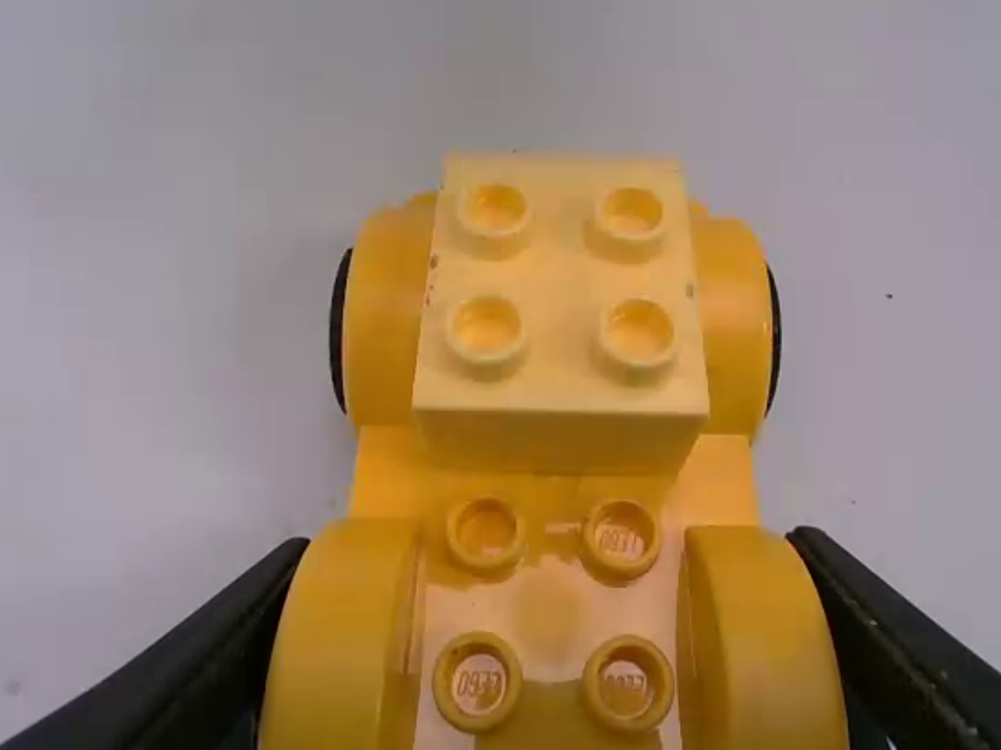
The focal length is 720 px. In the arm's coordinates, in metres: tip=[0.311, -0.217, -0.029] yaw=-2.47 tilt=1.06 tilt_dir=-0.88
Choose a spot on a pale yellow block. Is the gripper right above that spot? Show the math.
Pale yellow block: pixel (559, 290)
Spot straight below the gripper: (550, 575)
Error right in the picture ~ 0.001 m
Error up in the picture ~ 0.024 m
Picture right, in the arm's axes = (cos(yaw), sin(yaw)) = (cos(-2.47), sin(-2.47)) = (-0.783, -0.622)
Picture up, in the arm's axes = (-sin(yaw), cos(yaw)) = (0.622, -0.783)
Move = error right * picture right + error up * picture up = 0.001 * (-0.783, -0.622) + 0.024 * (0.622, -0.783) = (0.014, -0.019) m
Goal = tip + move = (0.311, -0.217) + (0.014, -0.019) = (0.325, -0.236) m
Distance to move = sqrt(0.014**2 + (-0.019)**2) = 0.024 m
Lined up (within 0.02 m)? 0.024 >= 0.02, so no
